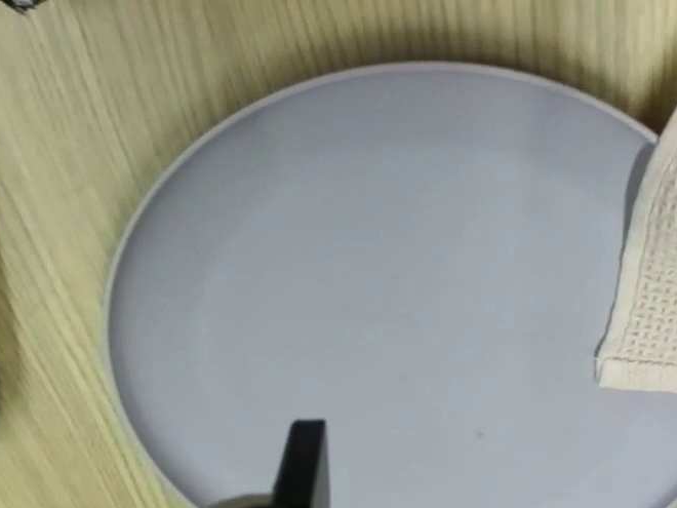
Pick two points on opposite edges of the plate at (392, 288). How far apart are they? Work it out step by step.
Physical size: about 21.7 cm
Edges: (126, 416), (617, 272)
Size in the image = sqrt((617 - 126)^2 + (416 - 272)^2) = 512 px
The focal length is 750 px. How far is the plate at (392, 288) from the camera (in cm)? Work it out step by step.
Distance = focal length * physical size / size in the image = 750 * 21.7 / 512 = 31.8 cm
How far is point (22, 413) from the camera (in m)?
0.36
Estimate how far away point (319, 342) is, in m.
0.32
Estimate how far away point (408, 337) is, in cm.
31.4
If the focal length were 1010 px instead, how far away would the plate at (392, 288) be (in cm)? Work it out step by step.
Distance = focal length * physical size / size in the image = 1010 * 21.7 / 512 = 42.8 cm
